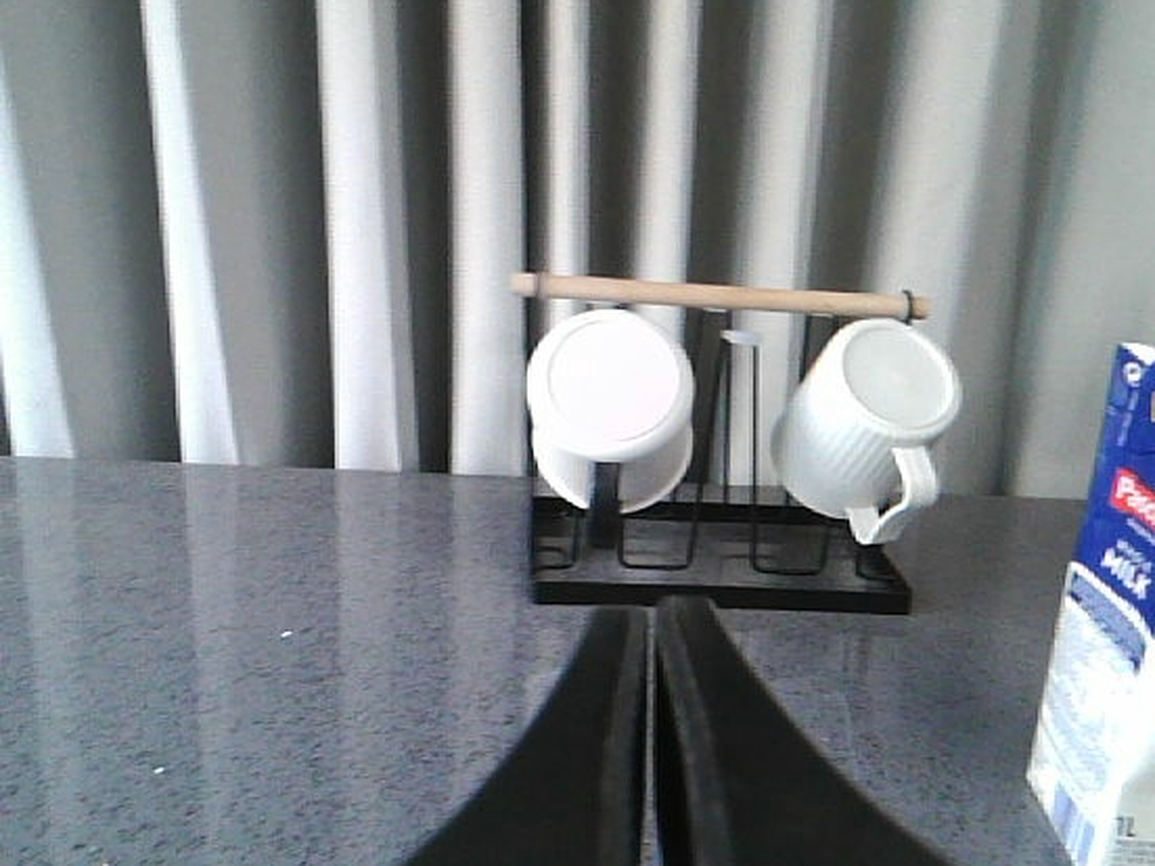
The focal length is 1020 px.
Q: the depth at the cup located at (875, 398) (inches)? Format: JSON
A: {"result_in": 21}
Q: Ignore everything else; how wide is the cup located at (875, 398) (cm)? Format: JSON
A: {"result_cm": 8}
